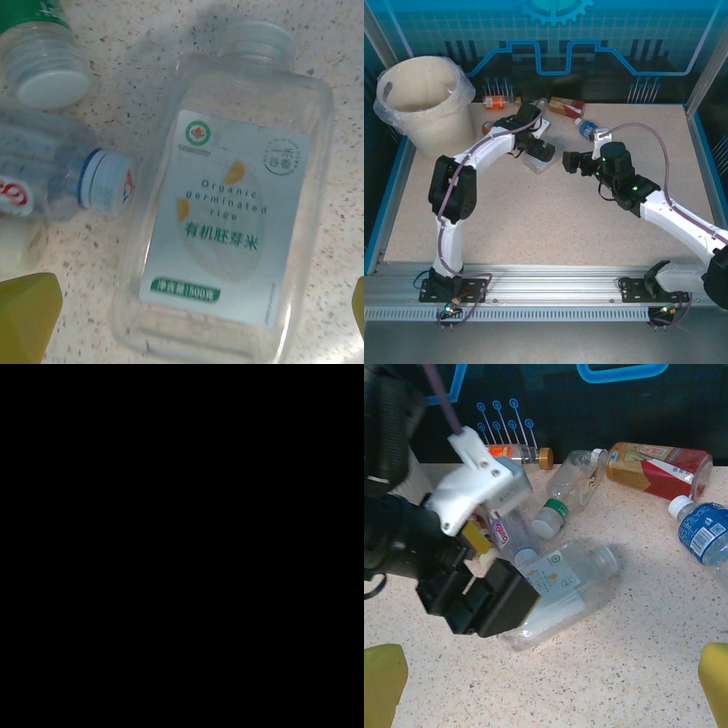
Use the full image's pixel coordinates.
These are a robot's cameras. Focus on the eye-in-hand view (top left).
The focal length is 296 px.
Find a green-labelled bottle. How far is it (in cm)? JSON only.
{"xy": [35, 38], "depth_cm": 14.2}
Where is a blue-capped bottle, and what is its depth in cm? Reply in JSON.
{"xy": [58, 178], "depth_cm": 13.8}
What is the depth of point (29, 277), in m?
0.085
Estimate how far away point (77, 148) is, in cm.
14.5
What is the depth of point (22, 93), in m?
0.146
